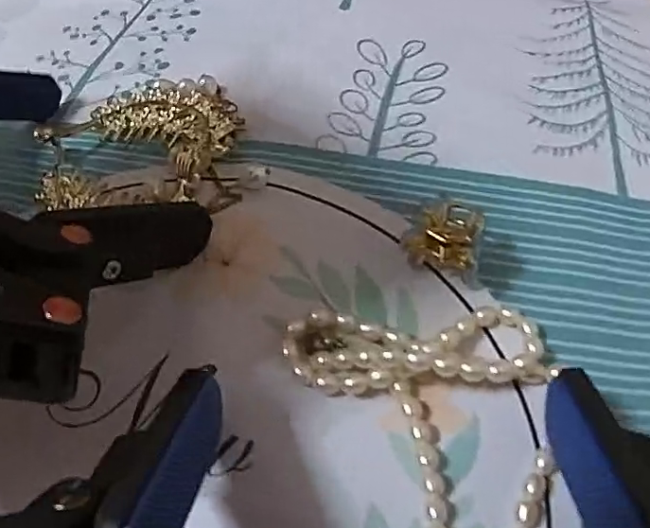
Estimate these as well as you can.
closer to viewer the surface at (483, 328) vs the surface at (62, 325) = surface at (62, 325)
the surface at (355, 417) camera range (mm) = 132
the surface at (62, 325) ↔ the surface at (555, 132) distance (mm) = 163
distance from camera to the surface at (371, 185) (mm) = 175
camera range to the surface at (393, 131) (mm) = 189
camera range to the surface at (481, 125) (mm) = 188
depth reading for the surface at (555, 132) (mm) = 184
